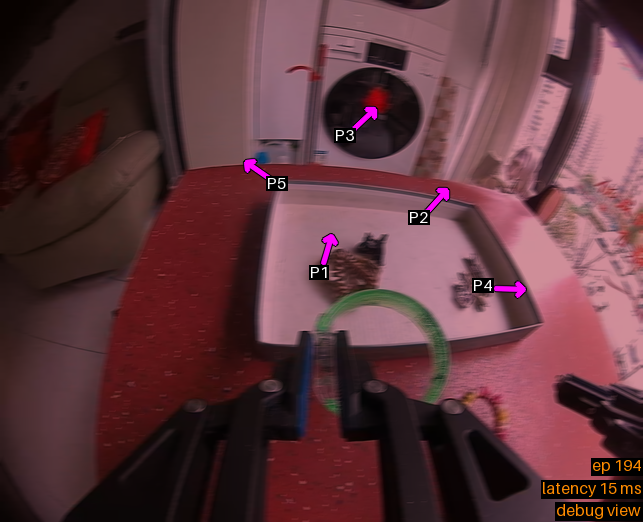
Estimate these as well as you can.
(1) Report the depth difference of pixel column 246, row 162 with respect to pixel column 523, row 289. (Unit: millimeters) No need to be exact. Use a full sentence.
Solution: Measured from the camera, pixel column 246, row 162 sits behind pixel column 523, row 289 by 639mm.
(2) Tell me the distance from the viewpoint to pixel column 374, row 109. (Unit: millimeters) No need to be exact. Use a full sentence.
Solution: The estimated depth of pixel column 374, row 109 from the camera is 959mm.
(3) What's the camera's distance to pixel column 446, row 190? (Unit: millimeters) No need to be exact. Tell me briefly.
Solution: Pixel column 446, row 190 sits 405mm from the camera.
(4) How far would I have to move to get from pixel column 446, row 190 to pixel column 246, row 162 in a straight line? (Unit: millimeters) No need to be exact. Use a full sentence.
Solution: The vector from pixel column 446, row 190 to pixel column 246, row 162 has a length of 755mm.
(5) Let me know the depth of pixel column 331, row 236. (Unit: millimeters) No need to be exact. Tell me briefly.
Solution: Measured from the camera, pixel column 331, row 236 is 277mm away.
